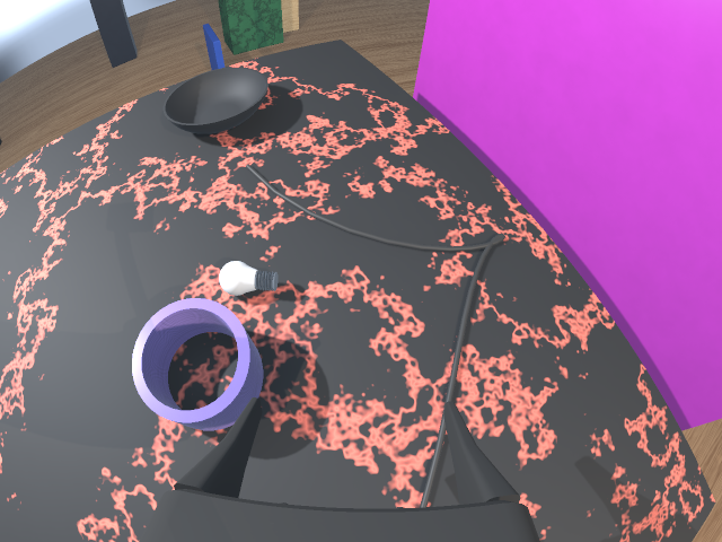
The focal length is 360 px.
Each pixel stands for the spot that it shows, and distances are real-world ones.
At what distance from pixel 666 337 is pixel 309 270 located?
555 mm

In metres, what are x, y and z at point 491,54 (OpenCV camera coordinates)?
(0.232, -0.385, 0.539)

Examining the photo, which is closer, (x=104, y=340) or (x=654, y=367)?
(x=104, y=340)

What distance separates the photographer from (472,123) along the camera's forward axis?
67.4 centimetres

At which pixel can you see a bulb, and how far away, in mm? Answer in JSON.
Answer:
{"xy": [245, 279], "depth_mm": 290}

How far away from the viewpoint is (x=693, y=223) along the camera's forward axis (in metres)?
0.338

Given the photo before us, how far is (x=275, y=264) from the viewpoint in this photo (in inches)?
12.87

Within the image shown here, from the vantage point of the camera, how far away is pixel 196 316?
0.261 m

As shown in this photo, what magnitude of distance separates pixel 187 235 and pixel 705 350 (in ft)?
2.331

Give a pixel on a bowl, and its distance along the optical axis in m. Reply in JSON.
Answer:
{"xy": [216, 99], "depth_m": 0.453}

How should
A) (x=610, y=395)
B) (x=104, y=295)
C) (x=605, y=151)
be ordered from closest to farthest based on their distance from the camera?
(x=610, y=395) < (x=104, y=295) < (x=605, y=151)

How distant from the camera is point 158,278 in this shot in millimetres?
312

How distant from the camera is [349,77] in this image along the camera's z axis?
50.2 cm

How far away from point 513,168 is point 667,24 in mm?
398

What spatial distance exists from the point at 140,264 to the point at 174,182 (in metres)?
0.112

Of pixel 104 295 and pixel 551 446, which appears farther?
pixel 104 295

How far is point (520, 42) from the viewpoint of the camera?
471 millimetres

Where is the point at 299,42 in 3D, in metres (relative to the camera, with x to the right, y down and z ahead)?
(-0.440, -1.635, 2.222)

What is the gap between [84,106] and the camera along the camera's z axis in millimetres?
1833
